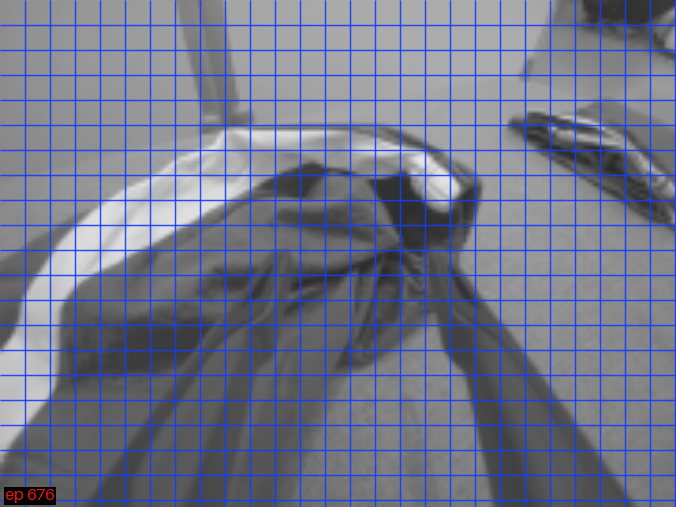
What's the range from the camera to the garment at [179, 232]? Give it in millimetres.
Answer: 150
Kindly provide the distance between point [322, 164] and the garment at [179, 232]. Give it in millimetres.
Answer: 70
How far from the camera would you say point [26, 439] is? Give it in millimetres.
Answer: 117
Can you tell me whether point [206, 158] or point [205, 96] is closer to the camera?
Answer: point [206, 158]
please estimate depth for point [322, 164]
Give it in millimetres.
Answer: 161
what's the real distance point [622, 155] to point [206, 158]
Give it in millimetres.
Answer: 312
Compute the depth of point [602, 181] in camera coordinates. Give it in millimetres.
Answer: 276
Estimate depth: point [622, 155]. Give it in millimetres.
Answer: 263
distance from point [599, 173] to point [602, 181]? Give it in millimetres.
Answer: 11
